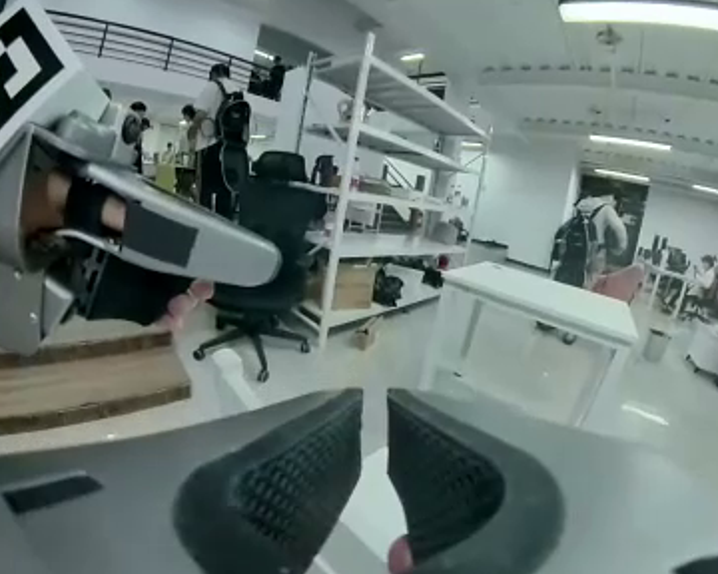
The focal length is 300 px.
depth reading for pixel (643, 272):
2.35 m
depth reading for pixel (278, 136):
6.97 m
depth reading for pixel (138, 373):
1.26 m
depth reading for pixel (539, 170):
5.13 m
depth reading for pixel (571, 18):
1.28 m
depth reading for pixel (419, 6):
2.09 m
